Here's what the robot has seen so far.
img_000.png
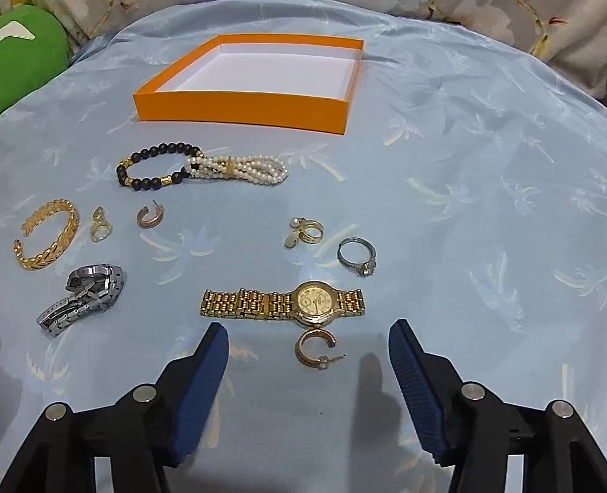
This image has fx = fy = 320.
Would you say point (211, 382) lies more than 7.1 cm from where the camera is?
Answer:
yes
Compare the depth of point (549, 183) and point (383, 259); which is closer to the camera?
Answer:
point (383, 259)
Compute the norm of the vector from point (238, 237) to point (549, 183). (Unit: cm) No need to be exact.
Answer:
~27 cm
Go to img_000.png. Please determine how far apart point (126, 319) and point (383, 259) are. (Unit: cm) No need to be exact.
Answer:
~14 cm
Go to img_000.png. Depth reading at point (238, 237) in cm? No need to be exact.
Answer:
~18 cm
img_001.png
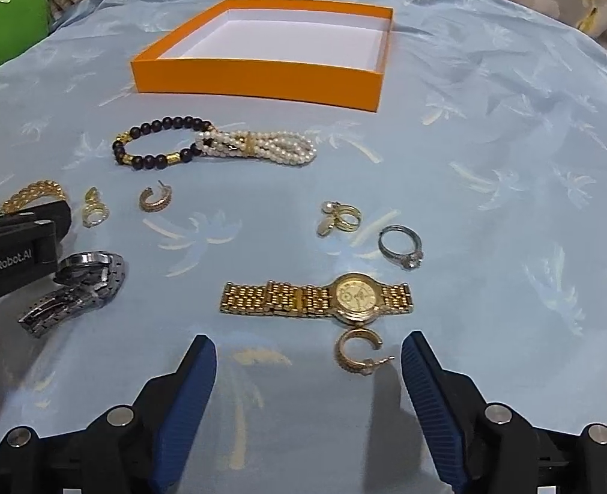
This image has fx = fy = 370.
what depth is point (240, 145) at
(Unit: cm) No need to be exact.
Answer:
~21 cm
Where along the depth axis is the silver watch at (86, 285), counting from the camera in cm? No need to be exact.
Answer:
~14 cm
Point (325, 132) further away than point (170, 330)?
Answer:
yes
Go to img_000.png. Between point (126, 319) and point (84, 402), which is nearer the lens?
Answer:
point (84, 402)
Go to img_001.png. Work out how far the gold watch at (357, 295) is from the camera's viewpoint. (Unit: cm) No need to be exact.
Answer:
~15 cm
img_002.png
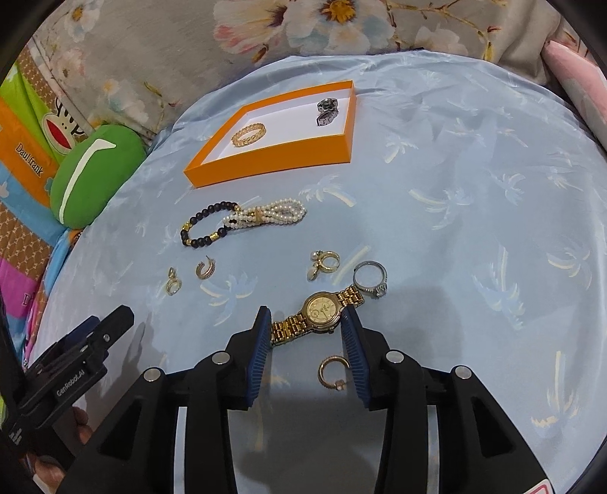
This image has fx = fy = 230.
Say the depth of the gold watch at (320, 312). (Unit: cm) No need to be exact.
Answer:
~13 cm
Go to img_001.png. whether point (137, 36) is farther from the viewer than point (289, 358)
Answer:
yes
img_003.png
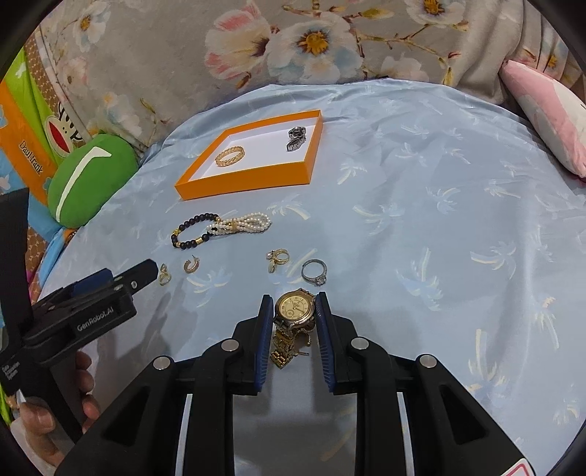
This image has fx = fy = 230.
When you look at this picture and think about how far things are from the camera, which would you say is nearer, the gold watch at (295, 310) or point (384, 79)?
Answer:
the gold watch at (295, 310)
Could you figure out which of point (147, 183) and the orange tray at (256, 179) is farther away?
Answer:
point (147, 183)
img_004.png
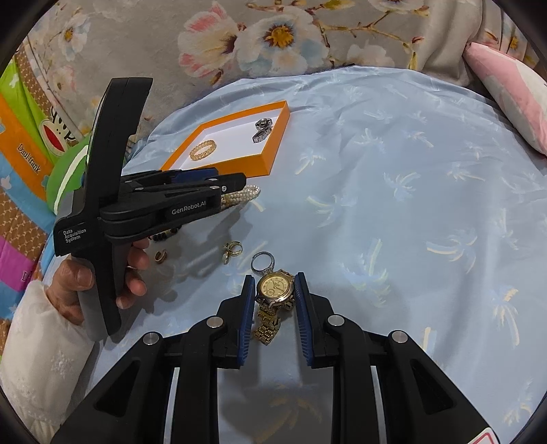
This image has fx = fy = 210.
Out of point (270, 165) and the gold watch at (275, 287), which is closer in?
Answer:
the gold watch at (275, 287)
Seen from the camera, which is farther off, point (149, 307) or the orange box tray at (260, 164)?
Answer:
the orange box tray at (260, 164)
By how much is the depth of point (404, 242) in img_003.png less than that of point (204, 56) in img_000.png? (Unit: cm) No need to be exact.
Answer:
19 cm
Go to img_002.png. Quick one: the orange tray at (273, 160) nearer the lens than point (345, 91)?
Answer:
yes
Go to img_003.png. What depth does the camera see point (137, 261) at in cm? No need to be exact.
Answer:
~25 cm
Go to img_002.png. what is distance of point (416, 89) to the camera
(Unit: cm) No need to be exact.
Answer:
~26 cm
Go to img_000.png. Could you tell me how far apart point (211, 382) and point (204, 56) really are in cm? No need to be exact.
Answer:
~41 cm
